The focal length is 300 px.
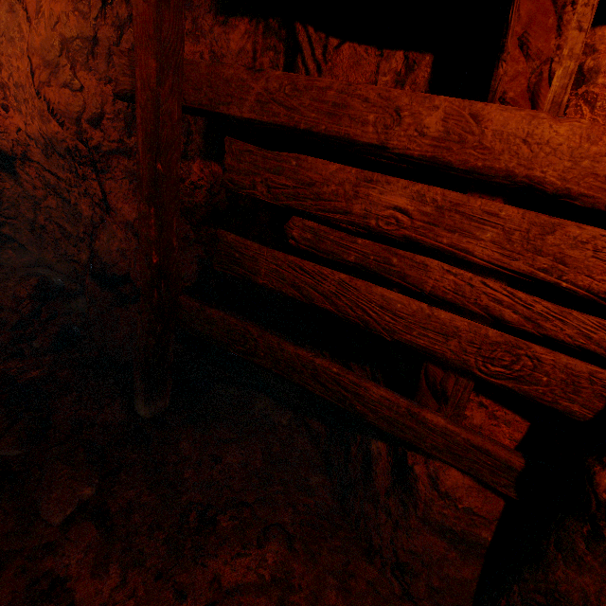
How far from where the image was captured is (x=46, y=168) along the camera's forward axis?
3.15 meters

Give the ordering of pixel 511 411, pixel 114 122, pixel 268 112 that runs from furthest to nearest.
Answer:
pixel 114 122 → pixel 511 411 → pixel 268 112

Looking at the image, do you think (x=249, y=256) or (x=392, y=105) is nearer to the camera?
(x=392, y=105)

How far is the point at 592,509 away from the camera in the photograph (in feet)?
3.69

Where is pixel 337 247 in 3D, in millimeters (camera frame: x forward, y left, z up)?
(1510, -172, 276)

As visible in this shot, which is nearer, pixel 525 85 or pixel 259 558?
pixel 525 85

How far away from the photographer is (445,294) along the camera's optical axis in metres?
1.36

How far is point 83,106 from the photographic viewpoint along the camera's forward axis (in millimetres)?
2412

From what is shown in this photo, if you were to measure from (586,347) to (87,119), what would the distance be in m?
3.52

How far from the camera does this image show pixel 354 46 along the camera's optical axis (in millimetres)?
1606

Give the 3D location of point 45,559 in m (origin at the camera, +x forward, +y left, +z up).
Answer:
(1.57, 1.33, -1.33)

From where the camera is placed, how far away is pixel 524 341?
1288mm

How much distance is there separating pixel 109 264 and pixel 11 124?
6.01 ft

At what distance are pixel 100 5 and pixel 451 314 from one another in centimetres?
305

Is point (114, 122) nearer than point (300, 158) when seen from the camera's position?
No

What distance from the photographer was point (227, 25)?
1.77 m

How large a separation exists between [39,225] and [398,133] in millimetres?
4196

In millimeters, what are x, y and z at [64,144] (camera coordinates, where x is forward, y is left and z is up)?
(2635, 2071, 1379)

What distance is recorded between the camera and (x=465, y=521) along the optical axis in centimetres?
162

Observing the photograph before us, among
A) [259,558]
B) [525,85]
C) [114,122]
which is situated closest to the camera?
[525,85]

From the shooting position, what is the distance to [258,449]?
2381 millimetres

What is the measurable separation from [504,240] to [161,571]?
7.47 feet

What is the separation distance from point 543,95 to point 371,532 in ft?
7.63
